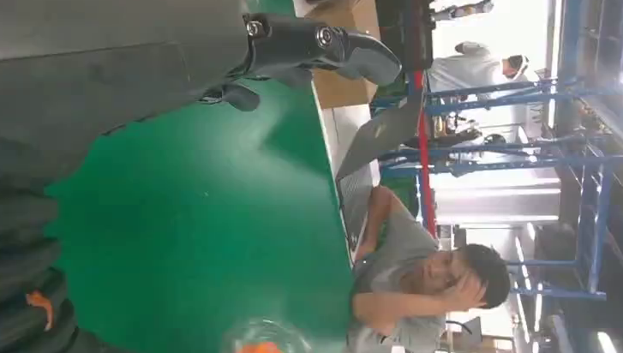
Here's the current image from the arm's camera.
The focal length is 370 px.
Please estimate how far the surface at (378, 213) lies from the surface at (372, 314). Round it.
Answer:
Around 14 inches, point to point.
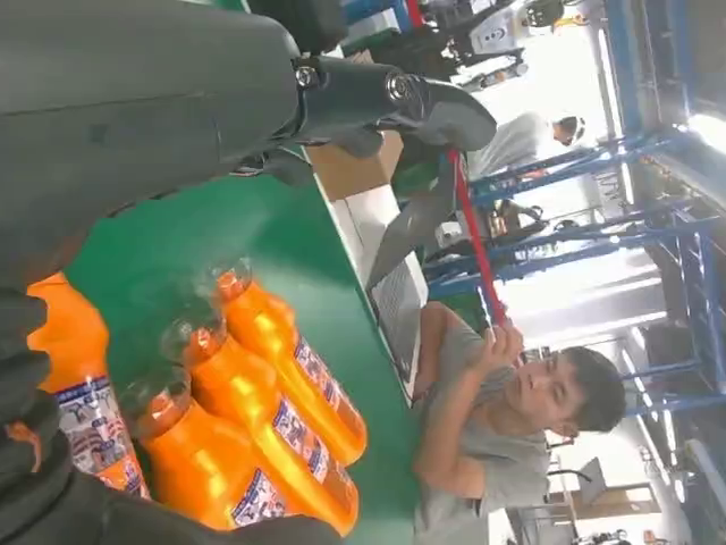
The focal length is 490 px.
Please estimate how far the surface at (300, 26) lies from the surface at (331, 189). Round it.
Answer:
Around 11 inches, point to point.
